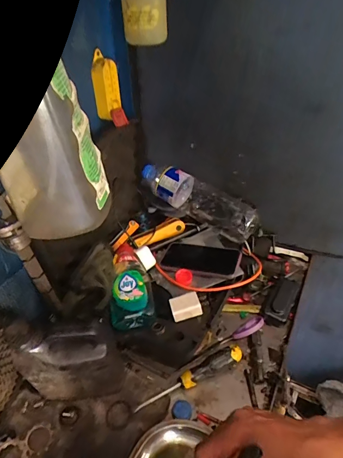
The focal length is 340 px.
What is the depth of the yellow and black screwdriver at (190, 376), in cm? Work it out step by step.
Edges: (134, 410), (242, 353)
Actual size across the line of sight ≈ 20.1 cm
Size in pixels = √((242 − 134)² + (410 − 353)²) = 122 px
Depth = focal length × actual size / size in pixels = 340 × 20.1 / 122 = 56.0 cm
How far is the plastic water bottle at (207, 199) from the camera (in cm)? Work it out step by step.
Edges: (141, 171), (258, 228)
Actual size across the line of sight ≈ 28.1 cm
Size in pixels = √((258 − 141)² + (228 − 171)²) = 130 px
Depth = focal length × actual size / size in pixels = 340 × 28.1 / 130 = 73.5 cm
